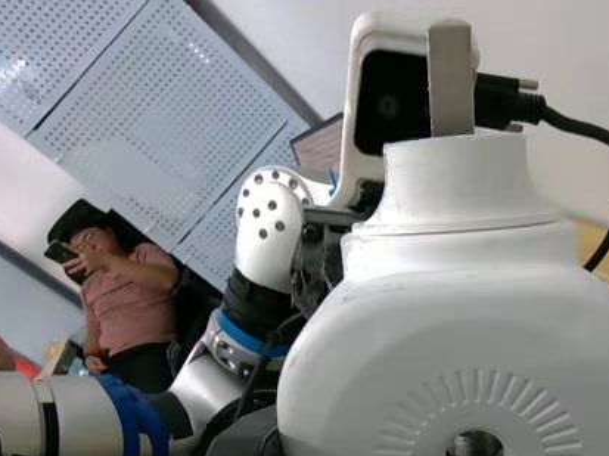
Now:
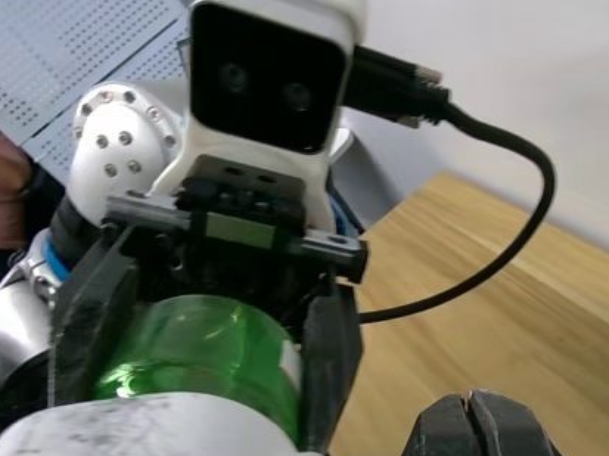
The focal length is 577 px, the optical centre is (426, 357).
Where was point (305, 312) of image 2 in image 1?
hidden
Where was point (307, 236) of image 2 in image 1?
hidden
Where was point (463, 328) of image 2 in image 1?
hidden
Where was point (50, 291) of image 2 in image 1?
[222, 364]
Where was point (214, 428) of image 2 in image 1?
moved
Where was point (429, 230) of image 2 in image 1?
hidden
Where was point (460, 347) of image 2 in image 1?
hidden
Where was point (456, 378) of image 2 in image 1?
hidden
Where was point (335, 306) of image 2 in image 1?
moved
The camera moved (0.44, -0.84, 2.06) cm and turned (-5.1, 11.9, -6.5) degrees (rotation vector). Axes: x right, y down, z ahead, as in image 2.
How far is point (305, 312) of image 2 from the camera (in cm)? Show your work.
In image 1: hidden, so can't triangulate
Estimated depth ≈ 16.9 cm
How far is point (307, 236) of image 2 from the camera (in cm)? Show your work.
In image 1: hidden, so can't triangulate
Estimated depth ≈ 16.8 cm
